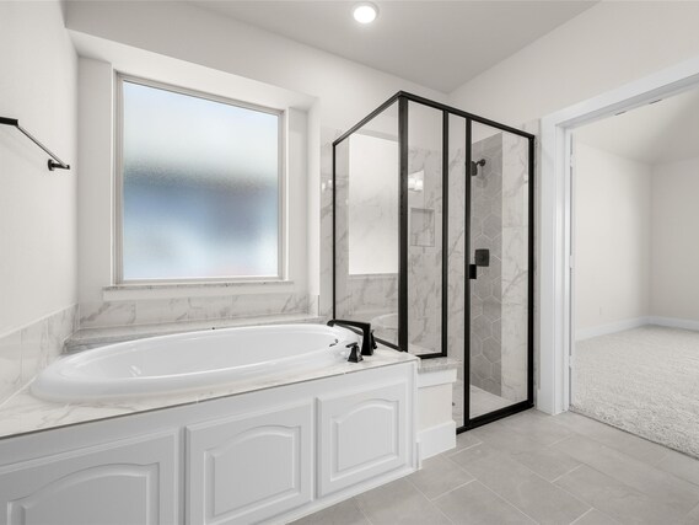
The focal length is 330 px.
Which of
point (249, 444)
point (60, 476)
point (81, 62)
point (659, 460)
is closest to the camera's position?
point (60, 476)

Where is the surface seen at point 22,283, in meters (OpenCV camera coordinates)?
(-1.33, 0.09, 1.42)

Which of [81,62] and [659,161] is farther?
[659,161]

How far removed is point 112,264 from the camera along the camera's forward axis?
2.27 meters

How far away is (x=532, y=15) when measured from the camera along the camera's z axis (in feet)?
7.19

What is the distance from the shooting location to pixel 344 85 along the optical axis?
8.97 feet

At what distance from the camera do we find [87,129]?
2.18 m

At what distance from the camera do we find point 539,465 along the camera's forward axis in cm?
175

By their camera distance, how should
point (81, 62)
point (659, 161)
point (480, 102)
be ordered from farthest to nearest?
1. point (659, 161)
2. point (480, 102)
3. point (81, 62)

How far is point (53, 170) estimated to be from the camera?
1.74 m

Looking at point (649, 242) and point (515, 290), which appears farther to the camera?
point (649, 242)

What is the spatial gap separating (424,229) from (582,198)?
3750 millimetres

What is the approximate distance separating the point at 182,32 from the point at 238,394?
2275 millimetres

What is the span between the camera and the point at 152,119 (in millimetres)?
2432

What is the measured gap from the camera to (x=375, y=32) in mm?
2423

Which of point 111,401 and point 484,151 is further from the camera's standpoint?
point 484,151

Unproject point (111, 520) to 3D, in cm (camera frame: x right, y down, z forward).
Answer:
(-78, 84, 112)

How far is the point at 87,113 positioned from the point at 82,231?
0.75m

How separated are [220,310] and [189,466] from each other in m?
1.40

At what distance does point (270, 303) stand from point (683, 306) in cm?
616

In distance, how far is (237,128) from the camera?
106 inches

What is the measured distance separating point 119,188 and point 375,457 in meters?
2.35

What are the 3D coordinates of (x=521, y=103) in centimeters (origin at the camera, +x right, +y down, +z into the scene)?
(137, -126, 257)
